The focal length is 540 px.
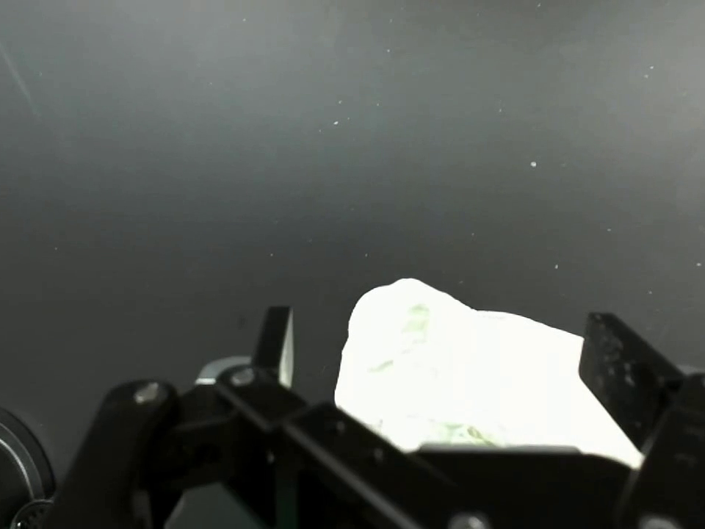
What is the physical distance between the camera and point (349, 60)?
1.096ft

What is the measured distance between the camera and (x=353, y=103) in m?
0.335

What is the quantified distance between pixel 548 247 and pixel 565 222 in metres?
0.016

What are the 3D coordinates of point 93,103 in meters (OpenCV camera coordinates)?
(-0.188, -0.117, 0.388)

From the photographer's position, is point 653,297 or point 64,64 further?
point 64,64

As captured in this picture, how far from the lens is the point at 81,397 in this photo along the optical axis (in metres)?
0.416

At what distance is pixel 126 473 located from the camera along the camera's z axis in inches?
3.32

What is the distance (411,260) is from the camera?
334mm

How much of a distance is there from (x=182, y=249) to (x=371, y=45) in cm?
18.7

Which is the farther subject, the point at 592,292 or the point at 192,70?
the point at 192,70

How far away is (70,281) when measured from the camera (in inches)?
16.09

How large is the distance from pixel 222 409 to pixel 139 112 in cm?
32.6

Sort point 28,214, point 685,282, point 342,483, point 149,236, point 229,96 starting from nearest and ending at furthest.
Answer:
point 342,483 < point 685,282 < point 229,96 < point 149,236 < point 28,214

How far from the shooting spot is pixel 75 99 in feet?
1.284

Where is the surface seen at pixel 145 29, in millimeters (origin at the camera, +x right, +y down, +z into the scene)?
(-144, -163, 371)

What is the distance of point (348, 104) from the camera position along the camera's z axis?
336 millimetres

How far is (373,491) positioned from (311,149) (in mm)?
291

